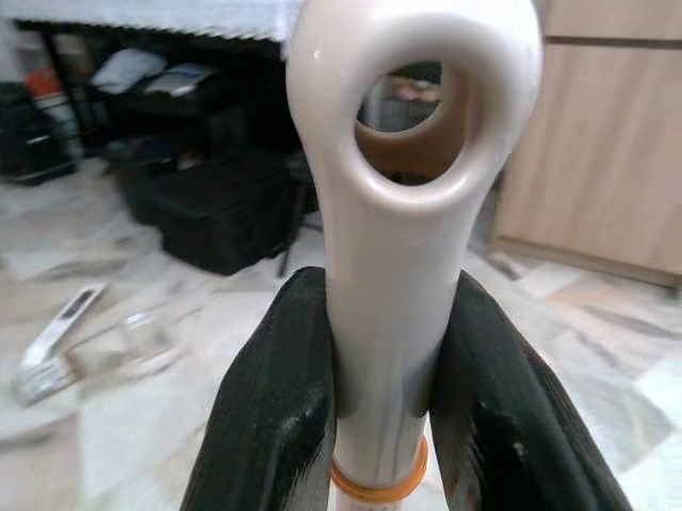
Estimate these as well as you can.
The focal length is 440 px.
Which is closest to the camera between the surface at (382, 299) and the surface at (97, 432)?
The surface at (382, 299) is in front.
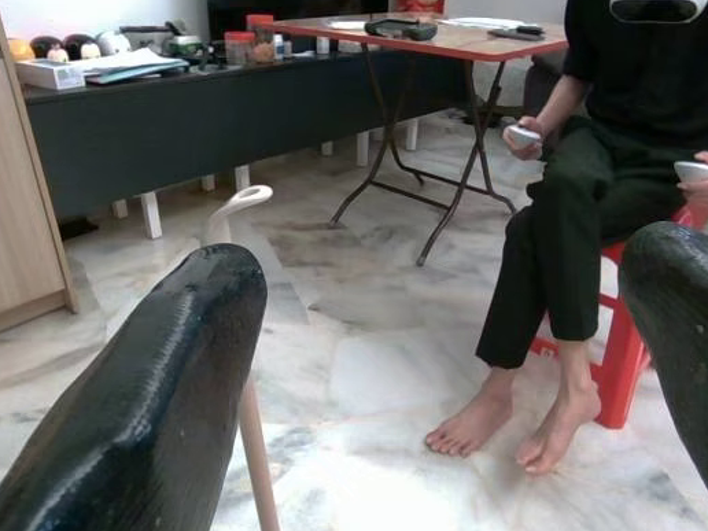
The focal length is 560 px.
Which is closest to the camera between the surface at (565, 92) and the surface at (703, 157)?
The surface at (703, 157) is in front.
